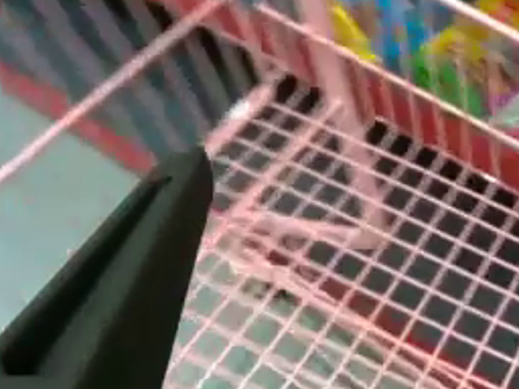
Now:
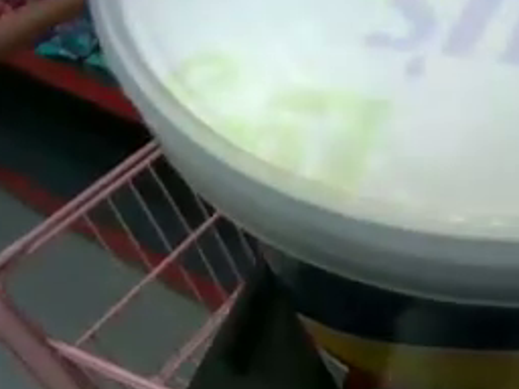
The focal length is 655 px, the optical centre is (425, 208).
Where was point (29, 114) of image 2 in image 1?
out of view
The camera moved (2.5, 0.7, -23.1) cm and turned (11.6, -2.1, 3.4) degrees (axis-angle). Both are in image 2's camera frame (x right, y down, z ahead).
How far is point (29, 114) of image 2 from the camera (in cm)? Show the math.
In image 1: out of view, so can't triangulate
Estimated depth ≈ 181.5 cm
